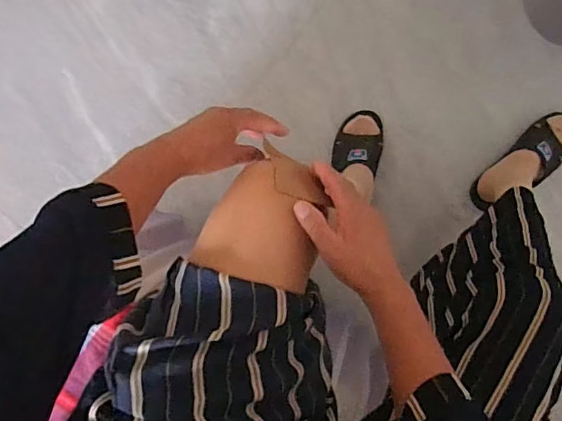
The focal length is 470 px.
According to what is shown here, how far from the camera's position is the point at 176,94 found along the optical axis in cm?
99.1

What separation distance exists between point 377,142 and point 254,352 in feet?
1.864

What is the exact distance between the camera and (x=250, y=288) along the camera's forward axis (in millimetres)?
455

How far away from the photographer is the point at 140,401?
44.0 cm

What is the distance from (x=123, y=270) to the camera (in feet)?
1.323

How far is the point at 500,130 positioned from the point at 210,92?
0.593 metres

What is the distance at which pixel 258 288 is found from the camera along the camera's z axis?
1.497 ft

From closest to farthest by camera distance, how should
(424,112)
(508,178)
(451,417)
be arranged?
1. (451,417)
2. (508,178)
3. (424,112)

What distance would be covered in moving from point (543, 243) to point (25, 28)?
1.069m

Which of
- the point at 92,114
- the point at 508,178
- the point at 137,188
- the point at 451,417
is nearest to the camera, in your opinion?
the point at 451,417

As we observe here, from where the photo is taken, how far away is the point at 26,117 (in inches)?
41.57

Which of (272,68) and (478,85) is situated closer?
(478,85)

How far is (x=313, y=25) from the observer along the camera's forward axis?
3.107 ft

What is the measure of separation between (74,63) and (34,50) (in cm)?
8.6

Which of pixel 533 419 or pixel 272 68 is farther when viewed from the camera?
pixel 272 68

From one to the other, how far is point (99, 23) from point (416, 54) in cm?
64.3

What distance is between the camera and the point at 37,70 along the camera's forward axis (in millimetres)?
1045

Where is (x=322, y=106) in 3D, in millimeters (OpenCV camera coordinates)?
(89, -215, 963)

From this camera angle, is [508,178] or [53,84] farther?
[53,84]

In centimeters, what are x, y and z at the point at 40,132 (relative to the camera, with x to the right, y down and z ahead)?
(-47.3, -16.2, 105.1)

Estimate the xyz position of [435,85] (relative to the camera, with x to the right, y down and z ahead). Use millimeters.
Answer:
(313, -252, 900)

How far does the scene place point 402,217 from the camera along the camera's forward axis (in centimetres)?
94.9

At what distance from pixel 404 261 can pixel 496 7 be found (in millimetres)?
537
